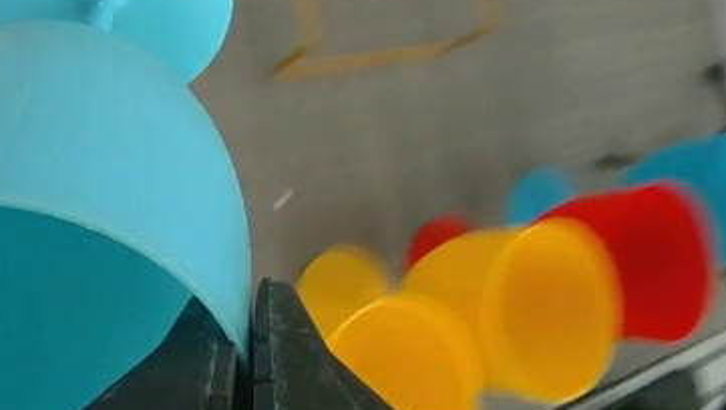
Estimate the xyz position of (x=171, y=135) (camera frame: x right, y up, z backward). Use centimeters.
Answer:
(-2.9, 1.0, -12.8)

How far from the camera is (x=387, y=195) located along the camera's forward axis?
57.9 centimetres

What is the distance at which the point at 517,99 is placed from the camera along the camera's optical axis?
66.4 cm

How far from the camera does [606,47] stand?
738mm

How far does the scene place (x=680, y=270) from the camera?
50.1cm

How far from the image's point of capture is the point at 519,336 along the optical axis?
463mm

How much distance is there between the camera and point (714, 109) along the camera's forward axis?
0.82 meters

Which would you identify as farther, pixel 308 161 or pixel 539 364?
pixel 308 161

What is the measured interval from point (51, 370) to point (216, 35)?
124mm

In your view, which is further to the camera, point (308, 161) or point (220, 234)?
point (308, 161)

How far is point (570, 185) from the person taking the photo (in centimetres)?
69.3

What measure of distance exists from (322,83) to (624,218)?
19.7cm

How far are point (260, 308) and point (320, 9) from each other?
458 millimetres

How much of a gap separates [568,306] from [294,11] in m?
0.24

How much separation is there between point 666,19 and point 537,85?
0.616 feet

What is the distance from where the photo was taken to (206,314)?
116 millimetres

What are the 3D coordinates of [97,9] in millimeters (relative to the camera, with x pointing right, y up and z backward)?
(-76, 56, -239)

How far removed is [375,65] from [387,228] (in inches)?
4.28

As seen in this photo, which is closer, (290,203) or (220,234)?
(220,234)

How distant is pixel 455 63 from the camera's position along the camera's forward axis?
62.8 cm

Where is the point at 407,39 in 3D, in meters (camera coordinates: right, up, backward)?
(0.028, 0.114, -0.602)

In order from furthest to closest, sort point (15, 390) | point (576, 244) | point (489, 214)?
point (489, 214) → point (576, 244) → point (15, 390)

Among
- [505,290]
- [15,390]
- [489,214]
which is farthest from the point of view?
[489,214]
